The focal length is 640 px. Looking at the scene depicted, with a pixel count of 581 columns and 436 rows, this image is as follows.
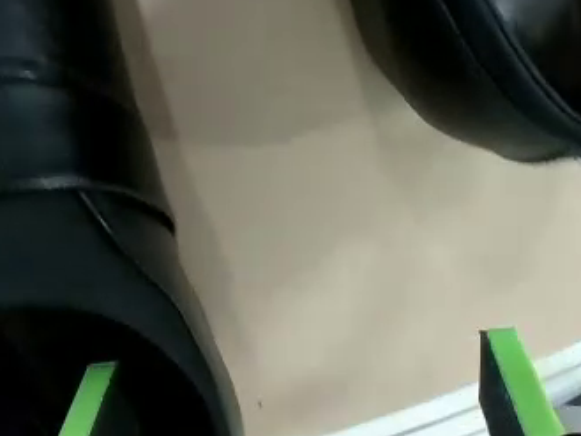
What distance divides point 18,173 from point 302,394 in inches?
6.87

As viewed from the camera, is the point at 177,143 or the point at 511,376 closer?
the point at 511,376

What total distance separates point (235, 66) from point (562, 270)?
6.39 inches

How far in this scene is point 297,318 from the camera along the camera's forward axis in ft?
0.77

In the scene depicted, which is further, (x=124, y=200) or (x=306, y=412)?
(x=306, y=412)

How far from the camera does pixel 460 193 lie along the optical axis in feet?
0.75

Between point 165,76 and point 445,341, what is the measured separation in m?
0.15

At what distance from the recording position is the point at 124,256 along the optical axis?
0.11m

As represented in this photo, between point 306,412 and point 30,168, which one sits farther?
point 306,412

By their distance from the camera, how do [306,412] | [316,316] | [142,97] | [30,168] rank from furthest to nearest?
[306,412] → [316,316] → [142,97] → [30,168]

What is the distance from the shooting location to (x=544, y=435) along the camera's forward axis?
99mm

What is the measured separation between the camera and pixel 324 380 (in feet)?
0.83

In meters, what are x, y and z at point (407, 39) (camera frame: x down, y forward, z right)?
(-0.041, 0.144, 0.027)

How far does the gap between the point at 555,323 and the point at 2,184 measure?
0.789ft

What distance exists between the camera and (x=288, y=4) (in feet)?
0.61

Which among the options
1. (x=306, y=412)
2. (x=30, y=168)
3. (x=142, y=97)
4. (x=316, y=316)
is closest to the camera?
(x=30, y=168)

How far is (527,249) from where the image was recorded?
0.25 metres

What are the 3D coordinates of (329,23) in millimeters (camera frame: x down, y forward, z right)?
(-60, 191, 12)

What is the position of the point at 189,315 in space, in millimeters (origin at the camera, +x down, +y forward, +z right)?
(20, 127, -20)

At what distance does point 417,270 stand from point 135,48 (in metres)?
0.13

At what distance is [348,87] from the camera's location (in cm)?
20.1

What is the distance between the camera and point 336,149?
0.21 metres

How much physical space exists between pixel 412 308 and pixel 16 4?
0.601 ft
